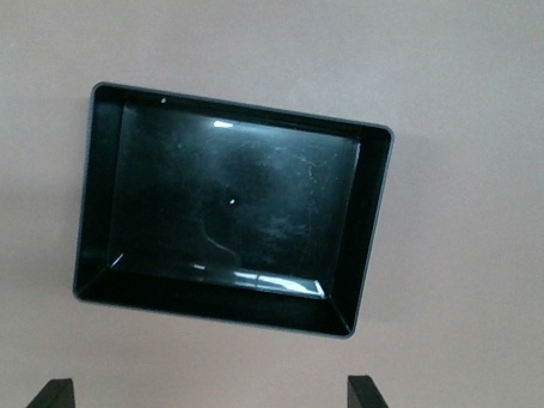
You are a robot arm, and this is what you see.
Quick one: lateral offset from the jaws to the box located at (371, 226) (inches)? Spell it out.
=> six inches right
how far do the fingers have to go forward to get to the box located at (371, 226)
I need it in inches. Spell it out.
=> fourteen inches
